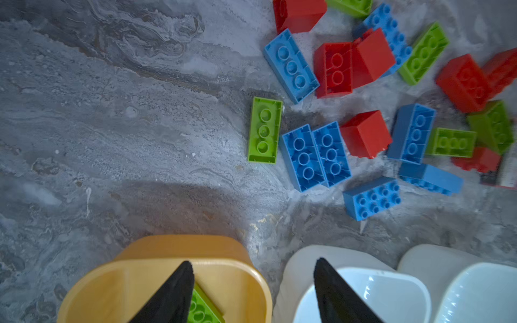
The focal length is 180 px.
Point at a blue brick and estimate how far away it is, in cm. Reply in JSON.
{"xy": [282, 54], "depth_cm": 19.3}
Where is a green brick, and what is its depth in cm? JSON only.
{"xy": [431, 43], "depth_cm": 22.2}
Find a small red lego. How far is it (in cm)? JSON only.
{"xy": [365, 133], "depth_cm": 19.6}
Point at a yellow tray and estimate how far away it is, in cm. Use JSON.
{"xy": [114, 291], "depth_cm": 18.3}
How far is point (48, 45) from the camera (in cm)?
16.2
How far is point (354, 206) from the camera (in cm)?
22.0
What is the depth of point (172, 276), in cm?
8.1
